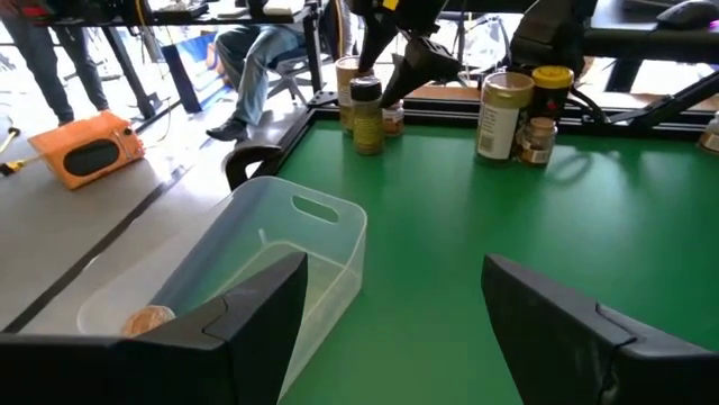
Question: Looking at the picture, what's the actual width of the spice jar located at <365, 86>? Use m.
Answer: It measures about 0.039 m.

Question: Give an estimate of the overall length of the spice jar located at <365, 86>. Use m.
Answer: 0.107 m, roughly.

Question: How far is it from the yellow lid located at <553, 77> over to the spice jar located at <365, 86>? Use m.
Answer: It's about 0.232 m.

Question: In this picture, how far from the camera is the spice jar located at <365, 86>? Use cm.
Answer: That's 47.8 cm.

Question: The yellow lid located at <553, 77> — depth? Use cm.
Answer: 44.0 cm or so.

